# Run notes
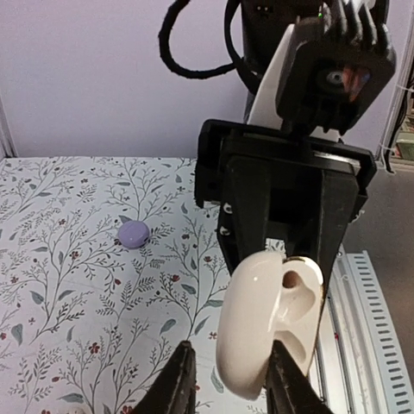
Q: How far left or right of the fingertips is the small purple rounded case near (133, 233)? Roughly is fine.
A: Left 15 centimetres
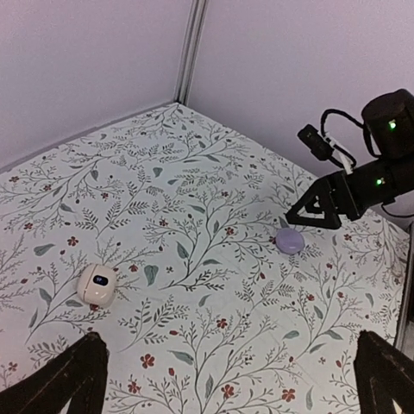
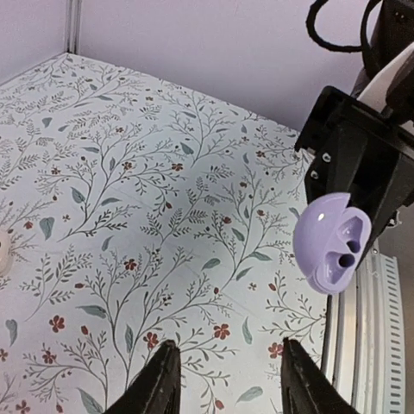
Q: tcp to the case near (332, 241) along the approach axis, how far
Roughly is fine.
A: 6 centimetres
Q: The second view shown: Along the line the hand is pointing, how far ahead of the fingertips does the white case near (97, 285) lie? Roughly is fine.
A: 18 centimetres
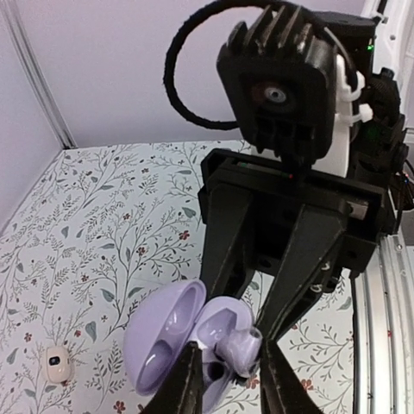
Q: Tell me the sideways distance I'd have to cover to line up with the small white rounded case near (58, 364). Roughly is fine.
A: Left 23 centimetres
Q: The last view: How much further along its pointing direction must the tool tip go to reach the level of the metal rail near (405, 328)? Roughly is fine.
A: 15 centimetres
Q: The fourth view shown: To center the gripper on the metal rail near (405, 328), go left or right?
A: Right
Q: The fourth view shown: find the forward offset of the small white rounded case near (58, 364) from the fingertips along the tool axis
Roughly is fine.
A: 12 centimetres
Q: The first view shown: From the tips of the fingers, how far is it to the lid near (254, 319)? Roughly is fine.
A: 2 centimetres
